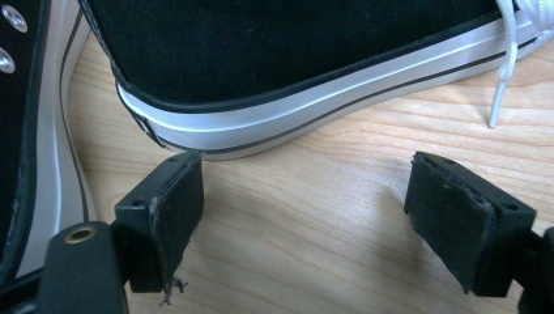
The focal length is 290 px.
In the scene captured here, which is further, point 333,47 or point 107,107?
point 107,107

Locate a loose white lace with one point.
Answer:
(503, 79)

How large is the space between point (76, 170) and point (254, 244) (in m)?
0.07

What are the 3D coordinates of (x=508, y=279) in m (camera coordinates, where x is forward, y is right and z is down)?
(0.062, 0.051, 0.027)

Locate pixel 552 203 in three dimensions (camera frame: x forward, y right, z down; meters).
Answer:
(0.106, 0.103, 0.017)

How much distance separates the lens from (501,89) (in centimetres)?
11.6

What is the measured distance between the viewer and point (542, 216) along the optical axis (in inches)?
4.08

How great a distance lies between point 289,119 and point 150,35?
0.160 feet

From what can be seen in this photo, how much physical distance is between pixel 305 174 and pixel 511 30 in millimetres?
93

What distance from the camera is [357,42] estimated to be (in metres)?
0.09

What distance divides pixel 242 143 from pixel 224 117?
0.55 inches

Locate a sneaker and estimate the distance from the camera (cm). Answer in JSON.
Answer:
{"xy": [294, 46], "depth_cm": 8.2}

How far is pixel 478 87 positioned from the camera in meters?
0.13

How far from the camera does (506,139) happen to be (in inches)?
4.68

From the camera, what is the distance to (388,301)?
0.09m

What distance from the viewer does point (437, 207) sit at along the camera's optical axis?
76 mm

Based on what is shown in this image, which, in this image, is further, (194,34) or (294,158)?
(294,158)

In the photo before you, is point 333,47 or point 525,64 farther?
point 525,64

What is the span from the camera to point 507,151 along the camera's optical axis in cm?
11.6
